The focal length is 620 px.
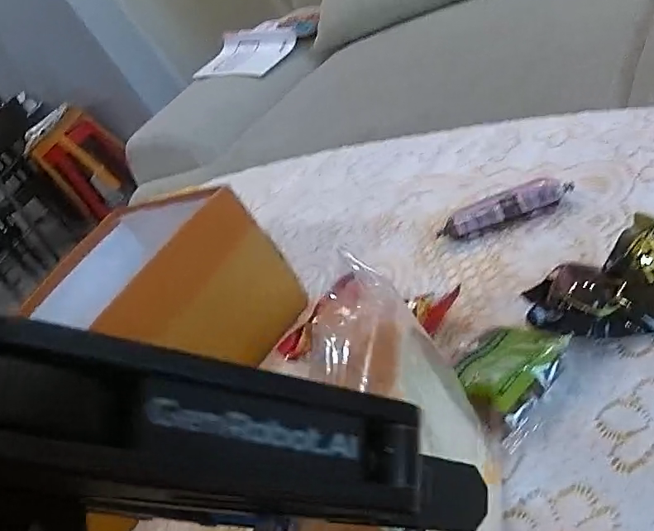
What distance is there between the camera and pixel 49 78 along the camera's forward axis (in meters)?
2.819

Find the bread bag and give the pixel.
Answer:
(350, 340)

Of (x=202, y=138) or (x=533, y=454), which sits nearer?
(x=533, y=454)

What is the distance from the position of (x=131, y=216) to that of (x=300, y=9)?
112.2 cm

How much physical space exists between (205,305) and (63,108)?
2543 mm

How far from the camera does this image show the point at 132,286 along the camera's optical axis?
0.381m

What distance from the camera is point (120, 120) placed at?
2.752 metres

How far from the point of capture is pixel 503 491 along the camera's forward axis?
257mm

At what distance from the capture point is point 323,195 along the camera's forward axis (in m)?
0.631

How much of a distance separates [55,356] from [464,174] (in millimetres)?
472

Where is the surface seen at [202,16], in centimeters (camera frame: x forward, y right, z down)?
(280.5, -59.6, -122.9)

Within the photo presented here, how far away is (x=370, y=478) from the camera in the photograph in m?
0.097

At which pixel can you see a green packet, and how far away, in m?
[507, 365], 0.285 m

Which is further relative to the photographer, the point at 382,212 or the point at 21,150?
the point at 21,150

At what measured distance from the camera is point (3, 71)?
301.7 centimetres

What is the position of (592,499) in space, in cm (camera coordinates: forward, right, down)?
(23.0, 11.3, 9.5)

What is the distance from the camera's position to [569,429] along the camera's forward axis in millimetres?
265

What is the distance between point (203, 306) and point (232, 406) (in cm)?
33.5

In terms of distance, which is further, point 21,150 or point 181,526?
point 21,150
